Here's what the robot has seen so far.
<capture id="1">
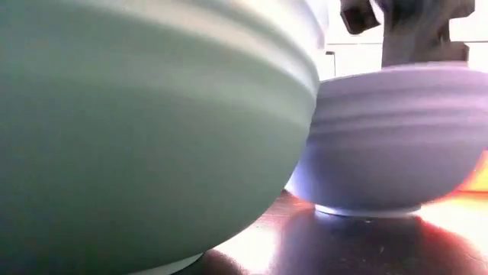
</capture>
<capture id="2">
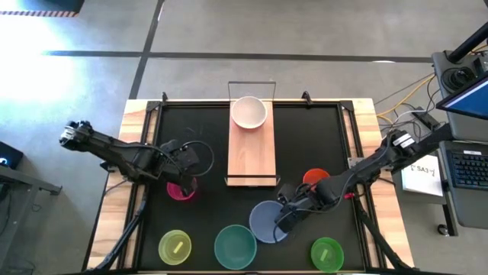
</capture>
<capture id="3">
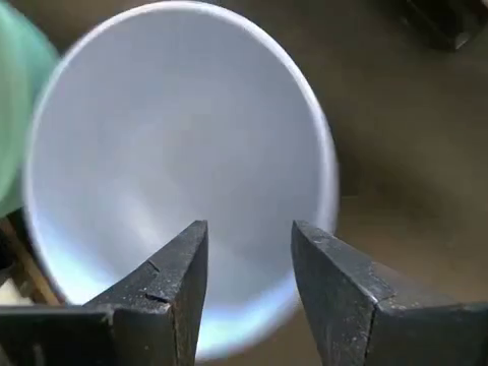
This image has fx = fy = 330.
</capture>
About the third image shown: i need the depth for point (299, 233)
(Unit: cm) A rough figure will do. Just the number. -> 10
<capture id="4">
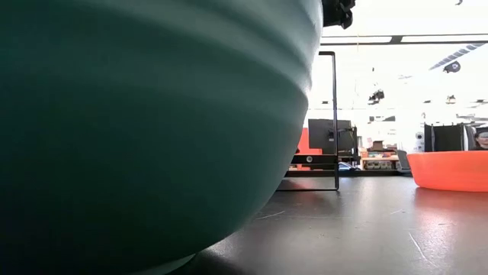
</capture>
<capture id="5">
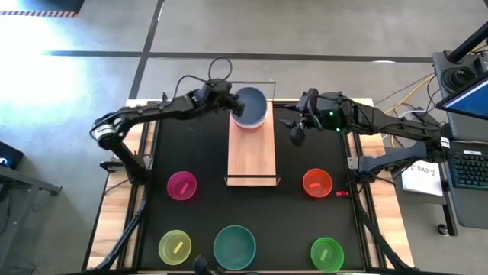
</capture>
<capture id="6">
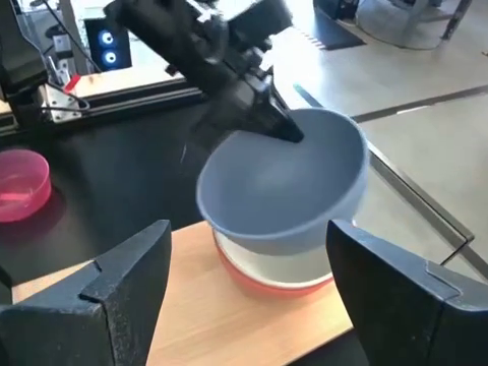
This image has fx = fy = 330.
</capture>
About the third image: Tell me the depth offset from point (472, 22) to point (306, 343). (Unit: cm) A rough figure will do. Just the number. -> 4
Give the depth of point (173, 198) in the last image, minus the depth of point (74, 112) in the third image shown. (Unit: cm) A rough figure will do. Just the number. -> 36
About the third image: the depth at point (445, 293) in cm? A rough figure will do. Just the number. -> 18
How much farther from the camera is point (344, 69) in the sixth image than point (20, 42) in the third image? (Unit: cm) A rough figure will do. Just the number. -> 282
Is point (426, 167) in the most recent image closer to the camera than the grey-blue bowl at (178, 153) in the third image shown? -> Nope.
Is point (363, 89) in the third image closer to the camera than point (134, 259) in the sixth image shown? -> Nope.
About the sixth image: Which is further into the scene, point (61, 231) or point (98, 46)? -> point (98, 46)
